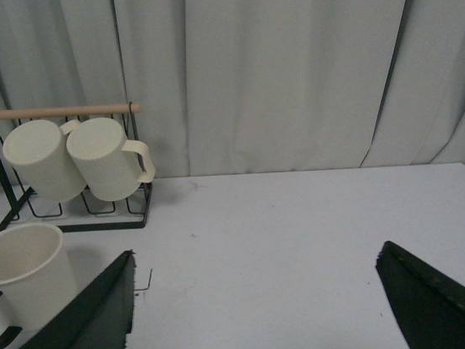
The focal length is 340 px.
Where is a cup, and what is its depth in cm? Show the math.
Pixel: (22, 265)
Endpoints: (2, 232), (30, 330)
Size in the image = sqrt((30 - 2)^2 + (330 - 232)^2) = 102 px
Physical size ≈ 11.4 cm
Distance = focal length * physical size / size in the image = 340 * 11.4 / 102 = 38.0 cm
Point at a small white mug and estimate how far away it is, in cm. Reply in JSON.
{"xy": [35, 147], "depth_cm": 42.5}
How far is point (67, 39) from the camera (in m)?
0.490
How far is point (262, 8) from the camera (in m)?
0.474
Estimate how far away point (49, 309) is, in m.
0.360
